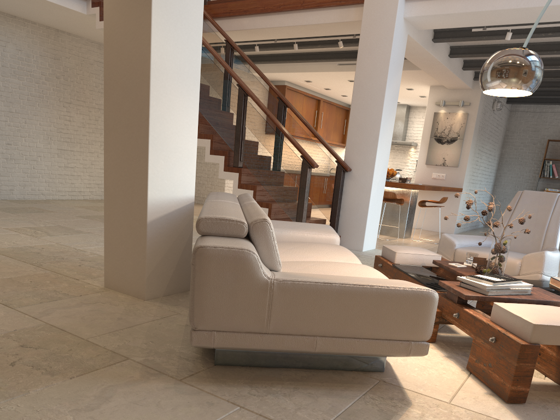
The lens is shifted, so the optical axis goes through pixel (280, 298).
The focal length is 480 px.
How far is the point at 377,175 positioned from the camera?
6209 mm

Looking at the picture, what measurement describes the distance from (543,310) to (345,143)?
39.4 feet

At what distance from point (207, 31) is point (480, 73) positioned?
5.65 m

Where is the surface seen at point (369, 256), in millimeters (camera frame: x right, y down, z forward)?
(1138, -543, 6069)

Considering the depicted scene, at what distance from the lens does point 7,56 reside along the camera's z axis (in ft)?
24.8

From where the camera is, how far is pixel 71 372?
216 centimetres

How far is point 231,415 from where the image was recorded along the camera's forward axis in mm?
1933

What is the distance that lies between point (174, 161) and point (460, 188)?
7.46 meters

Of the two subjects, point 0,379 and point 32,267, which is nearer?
point 0,379

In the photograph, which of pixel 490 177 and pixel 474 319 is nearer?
pixel 474 319

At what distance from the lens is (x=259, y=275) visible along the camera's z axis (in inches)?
80.0

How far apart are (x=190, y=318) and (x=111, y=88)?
6.42 ft

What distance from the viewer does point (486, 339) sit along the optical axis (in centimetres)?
248

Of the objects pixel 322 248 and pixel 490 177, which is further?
pixel 490 177

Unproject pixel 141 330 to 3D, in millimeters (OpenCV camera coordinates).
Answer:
(-804, 181, 2765)

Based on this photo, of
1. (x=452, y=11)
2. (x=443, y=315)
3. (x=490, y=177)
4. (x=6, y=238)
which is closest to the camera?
(x=443, y=315)

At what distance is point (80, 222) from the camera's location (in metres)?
6.41

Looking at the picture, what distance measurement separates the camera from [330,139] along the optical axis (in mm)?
12760

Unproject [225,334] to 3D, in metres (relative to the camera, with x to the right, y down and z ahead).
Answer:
(-0.24, 0.16, 2.08)

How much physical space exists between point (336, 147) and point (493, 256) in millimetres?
11168

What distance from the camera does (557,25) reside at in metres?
5.53

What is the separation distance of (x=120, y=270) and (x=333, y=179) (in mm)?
3755

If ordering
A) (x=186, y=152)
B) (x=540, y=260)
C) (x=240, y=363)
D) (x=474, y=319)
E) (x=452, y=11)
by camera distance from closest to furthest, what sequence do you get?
1. (x=240, y=363)
2. (x=474, y=319)
3. (x=186, y=152)
4. (x=540, y=260)
5. (x=452, y=11)
